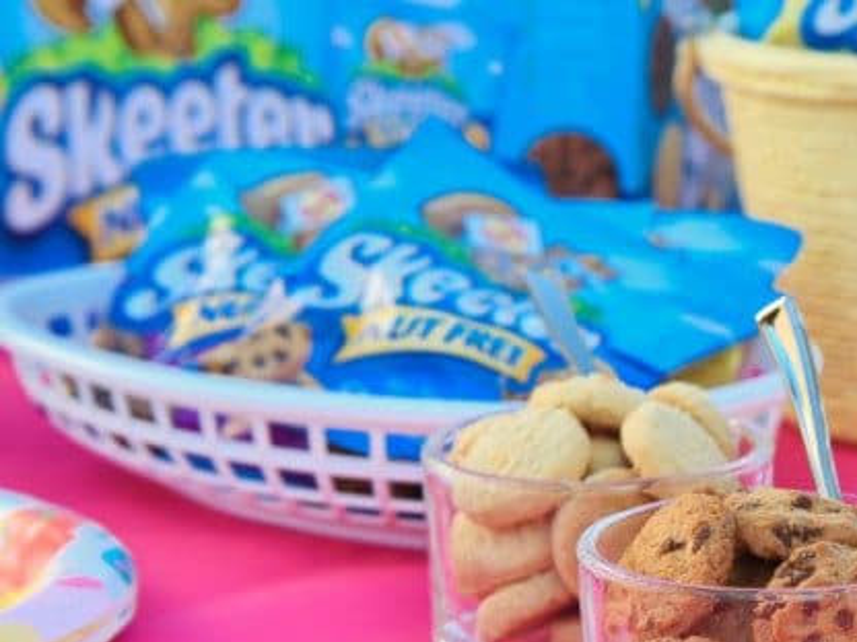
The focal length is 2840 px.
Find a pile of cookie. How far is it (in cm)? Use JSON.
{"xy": [767, 636], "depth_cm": 73.5}
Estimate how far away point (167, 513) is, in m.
1.00
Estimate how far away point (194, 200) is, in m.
1.07
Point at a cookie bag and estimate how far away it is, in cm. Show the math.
Pixel: (433, 311)
Opposite edges: (285, 274), (722, 344)
Size in the image = sqrt((722 - 285)^2 + (344 - 274)^2) = 443 px
True size ≈ 15.2 cm
Distance = focal length * true size / size in the image = 2840 * 15.2 / 443 = 97.4 cm
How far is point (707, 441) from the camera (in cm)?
84.9
